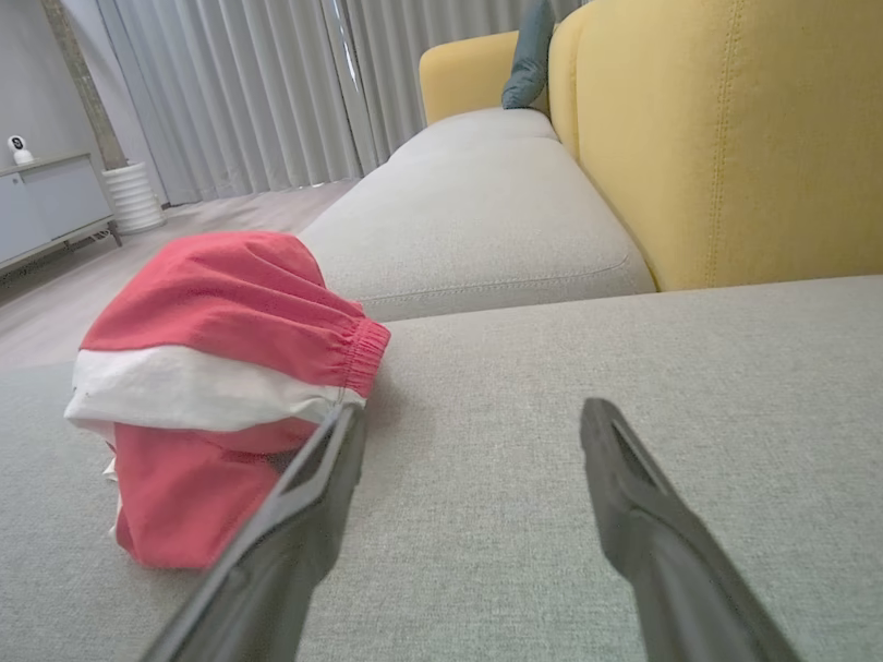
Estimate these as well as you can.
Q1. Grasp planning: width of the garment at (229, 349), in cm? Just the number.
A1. 9.6

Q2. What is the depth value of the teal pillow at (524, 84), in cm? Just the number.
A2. 217.1

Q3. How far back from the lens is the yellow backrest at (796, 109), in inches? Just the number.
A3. 18.0

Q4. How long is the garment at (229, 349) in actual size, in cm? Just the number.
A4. 14.3

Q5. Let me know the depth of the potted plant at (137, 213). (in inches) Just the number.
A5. 123.3

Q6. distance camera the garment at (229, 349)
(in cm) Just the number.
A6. 23.7

